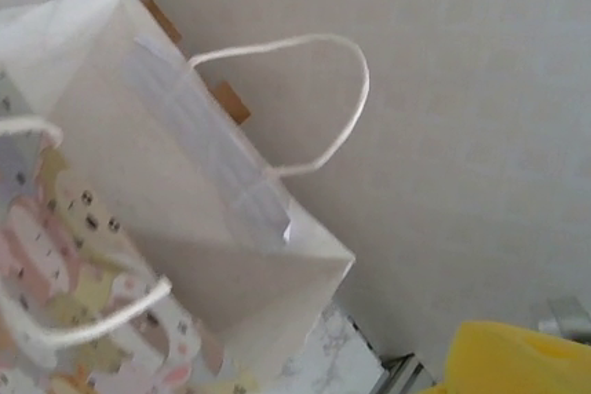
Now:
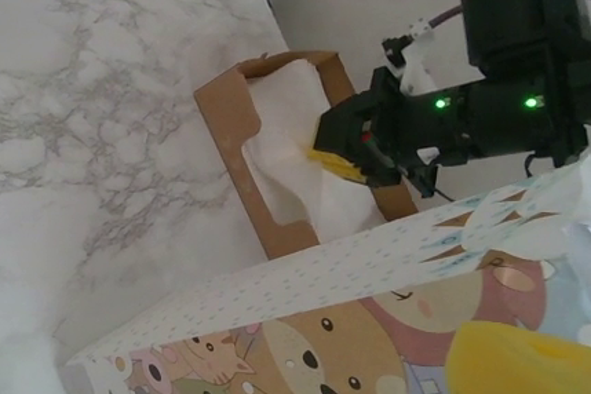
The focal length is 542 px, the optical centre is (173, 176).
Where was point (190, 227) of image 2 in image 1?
hidden
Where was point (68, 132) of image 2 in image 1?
out of view
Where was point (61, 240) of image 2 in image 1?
out of view
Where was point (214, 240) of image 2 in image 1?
hidden
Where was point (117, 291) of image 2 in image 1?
out of view
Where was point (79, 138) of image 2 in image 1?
out of view
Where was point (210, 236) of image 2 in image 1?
hidden
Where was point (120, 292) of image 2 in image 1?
out of view
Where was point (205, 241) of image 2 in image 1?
hidden
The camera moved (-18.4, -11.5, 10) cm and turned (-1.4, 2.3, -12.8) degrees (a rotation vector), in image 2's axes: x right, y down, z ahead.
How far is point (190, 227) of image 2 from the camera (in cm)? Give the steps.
Match in image 1: hidden, so can't triangulate
Depth by eye ≈ 43.8 cm
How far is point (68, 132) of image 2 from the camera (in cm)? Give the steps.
Match in image 1: out of view, so can't triangulate
Depth by eye ≈ 39.2 cm
